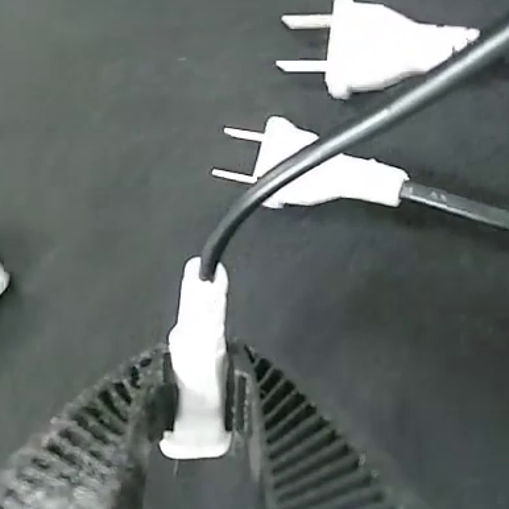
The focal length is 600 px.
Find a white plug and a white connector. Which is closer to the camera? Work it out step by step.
White plug: at (377, 48), depth ≈ 16.3 cm
White connector: at (199, 437), depth ≈ 13.0 cm
Depths: 13.0 < 16.3
Answer: white connector
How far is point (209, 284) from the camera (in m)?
0.127
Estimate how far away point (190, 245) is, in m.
0.186
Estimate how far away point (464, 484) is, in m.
0.157
